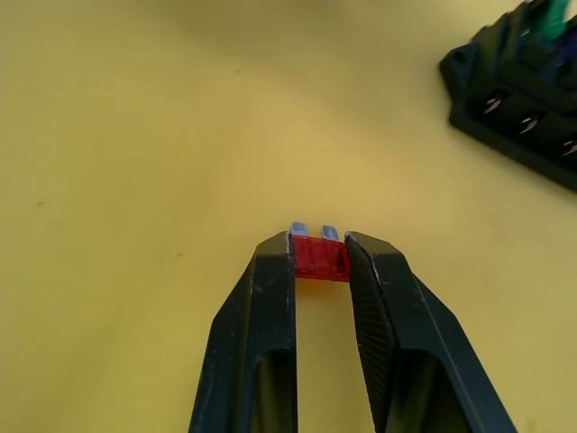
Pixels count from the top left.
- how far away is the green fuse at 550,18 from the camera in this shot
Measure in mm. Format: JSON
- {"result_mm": 114}
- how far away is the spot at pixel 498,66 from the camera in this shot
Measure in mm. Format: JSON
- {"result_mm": 119}
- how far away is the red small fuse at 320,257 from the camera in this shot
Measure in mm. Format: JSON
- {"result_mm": 94}
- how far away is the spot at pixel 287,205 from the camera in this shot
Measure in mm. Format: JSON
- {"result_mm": 99}
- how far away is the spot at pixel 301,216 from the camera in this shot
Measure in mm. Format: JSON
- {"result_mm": 99}
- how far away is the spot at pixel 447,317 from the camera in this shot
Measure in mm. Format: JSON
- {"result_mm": 64}
